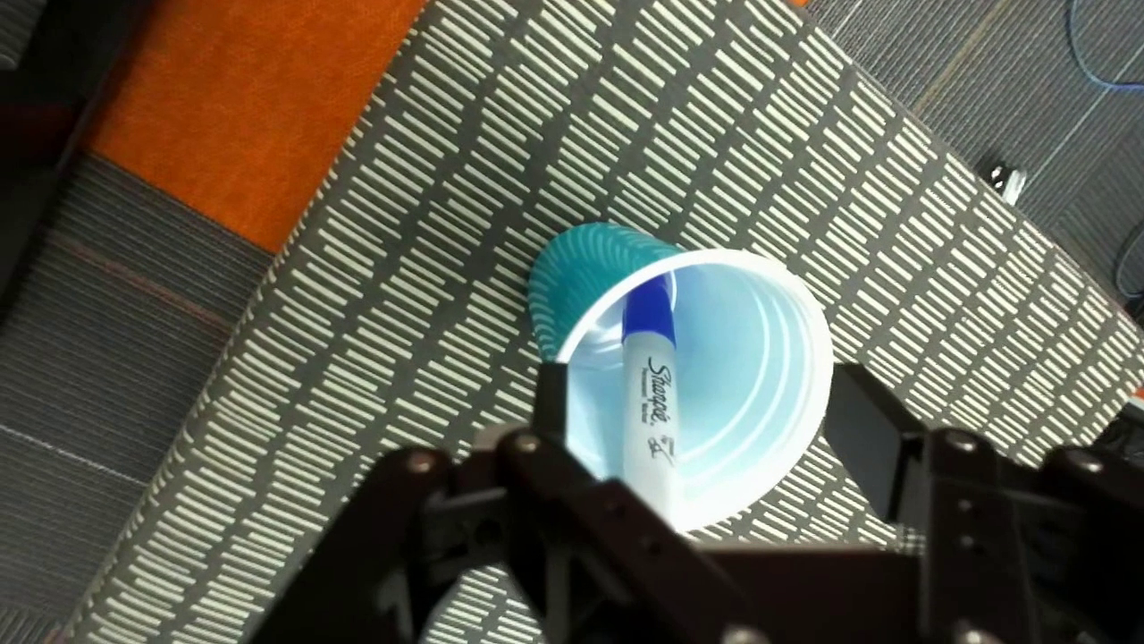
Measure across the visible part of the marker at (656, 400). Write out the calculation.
True size: about 1.8 cm
Edges: (626, 400), (677, 400)
Size in pixels = 677 - 626 = 51 px
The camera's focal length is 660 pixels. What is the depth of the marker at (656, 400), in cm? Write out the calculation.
Depth = focal length * true size / size in pixels = 660 * 1.8 / 51 = 23.3 cm
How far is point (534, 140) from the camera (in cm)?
27.9
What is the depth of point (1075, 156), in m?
1.075
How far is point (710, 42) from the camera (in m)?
0.283
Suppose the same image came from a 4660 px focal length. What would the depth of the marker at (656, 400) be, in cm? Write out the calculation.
Depth = focal length * true size / size in pixels = 4660 * 1.8 / 51 = 164.5 cm
